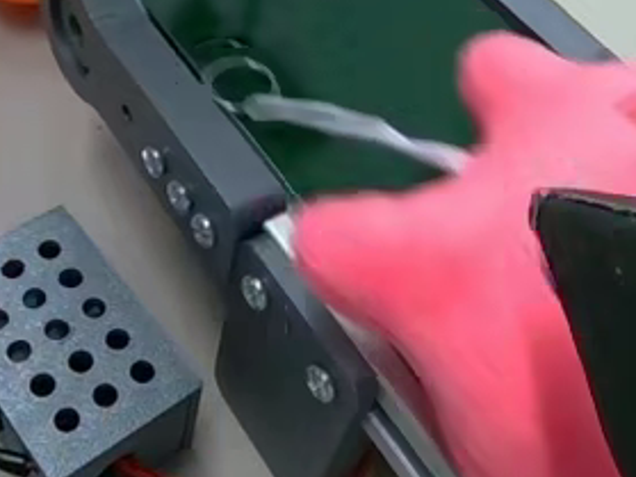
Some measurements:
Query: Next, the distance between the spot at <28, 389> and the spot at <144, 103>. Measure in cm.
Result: 6.5
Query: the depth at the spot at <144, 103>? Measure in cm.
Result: 19.2
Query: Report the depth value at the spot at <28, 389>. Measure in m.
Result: 0.184
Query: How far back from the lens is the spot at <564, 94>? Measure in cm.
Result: 17.8
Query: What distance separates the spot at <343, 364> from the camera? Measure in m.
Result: 0.166
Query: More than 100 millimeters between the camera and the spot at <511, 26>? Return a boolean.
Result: True
